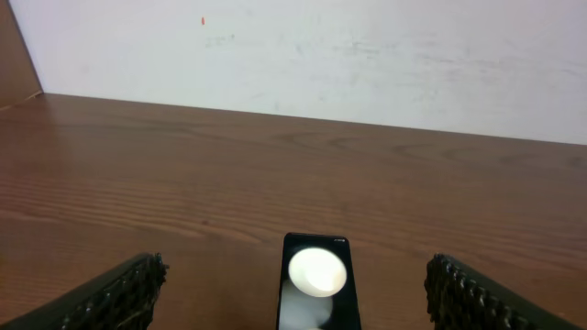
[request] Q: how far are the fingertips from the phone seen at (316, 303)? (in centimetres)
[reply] 18 cm away.
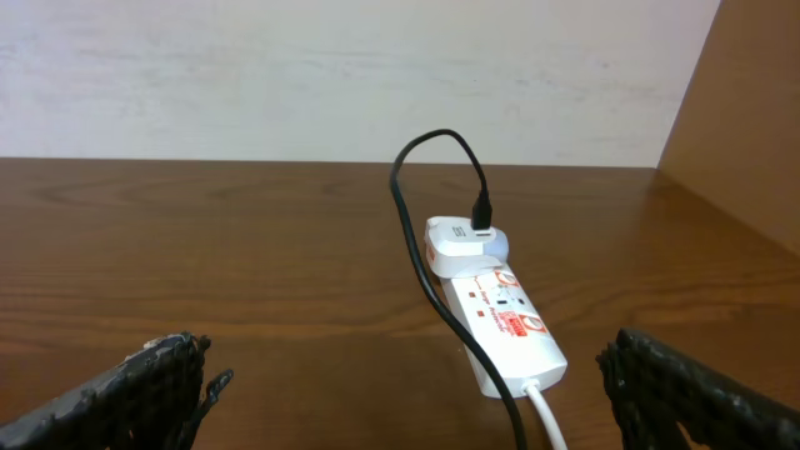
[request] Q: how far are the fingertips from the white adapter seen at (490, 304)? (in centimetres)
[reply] 25 cm away.
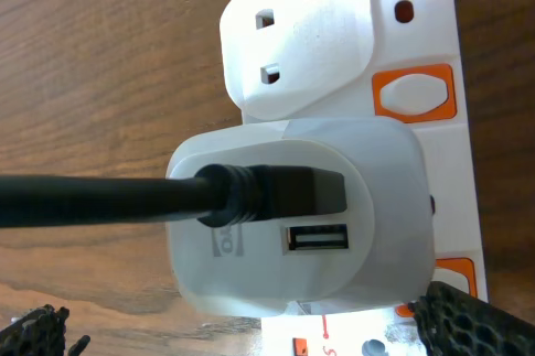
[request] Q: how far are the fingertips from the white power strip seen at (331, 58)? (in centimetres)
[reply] 8 cm away.
